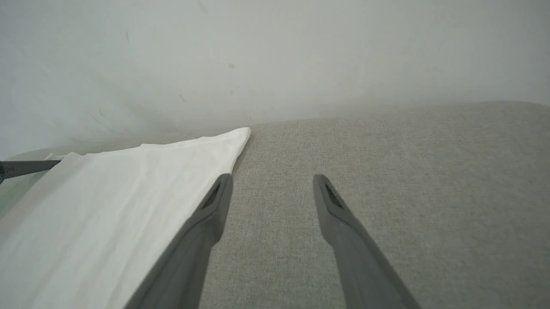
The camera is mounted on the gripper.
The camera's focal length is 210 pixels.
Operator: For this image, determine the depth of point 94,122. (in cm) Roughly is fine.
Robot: 53
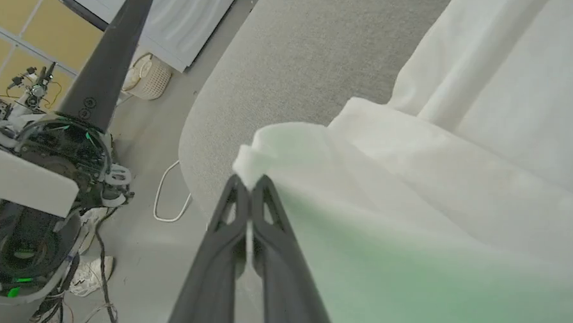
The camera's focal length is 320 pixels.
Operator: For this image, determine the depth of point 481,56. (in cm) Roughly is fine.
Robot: 18
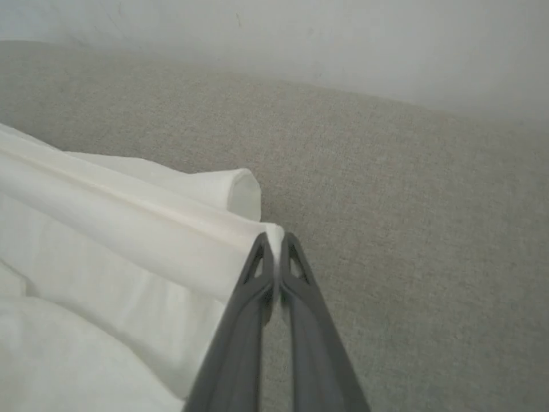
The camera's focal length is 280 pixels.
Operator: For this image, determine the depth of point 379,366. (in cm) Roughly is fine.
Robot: 17
